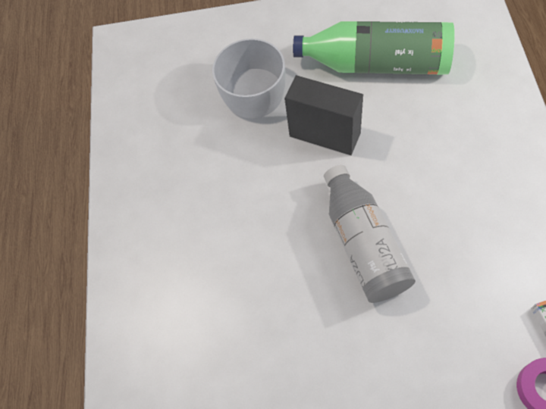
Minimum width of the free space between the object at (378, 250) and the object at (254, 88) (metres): 0.13
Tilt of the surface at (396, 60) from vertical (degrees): 22
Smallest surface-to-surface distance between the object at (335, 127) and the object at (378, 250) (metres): 0.03
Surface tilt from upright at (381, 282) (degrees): 67
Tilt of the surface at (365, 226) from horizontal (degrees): 3
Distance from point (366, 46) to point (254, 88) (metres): 0.16
